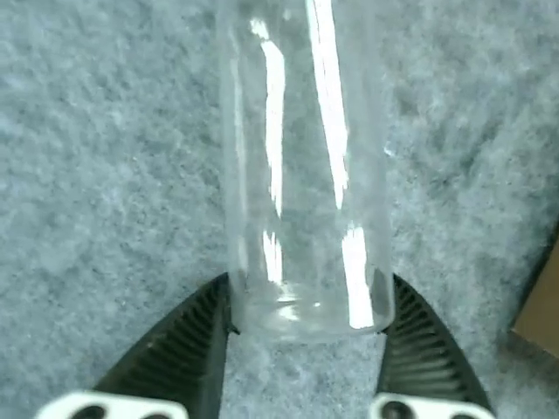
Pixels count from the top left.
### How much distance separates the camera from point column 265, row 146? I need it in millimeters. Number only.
117

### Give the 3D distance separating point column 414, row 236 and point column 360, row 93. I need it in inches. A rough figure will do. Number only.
2

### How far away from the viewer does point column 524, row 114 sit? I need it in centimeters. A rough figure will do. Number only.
14

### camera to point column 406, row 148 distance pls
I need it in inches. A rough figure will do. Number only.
5

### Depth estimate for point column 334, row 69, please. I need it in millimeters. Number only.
120

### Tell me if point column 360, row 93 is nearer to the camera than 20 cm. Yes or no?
Yes

